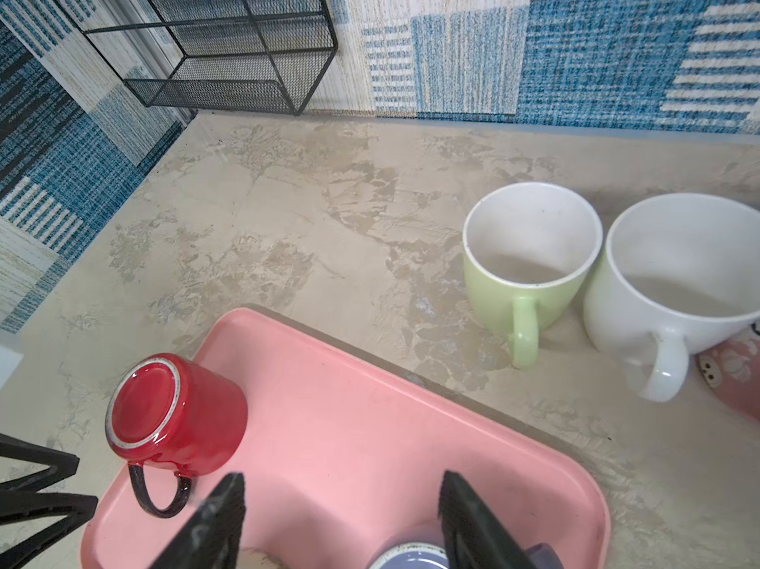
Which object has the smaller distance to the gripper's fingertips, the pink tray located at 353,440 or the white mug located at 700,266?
the pink tray
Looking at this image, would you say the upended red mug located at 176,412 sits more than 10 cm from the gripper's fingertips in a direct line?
yes
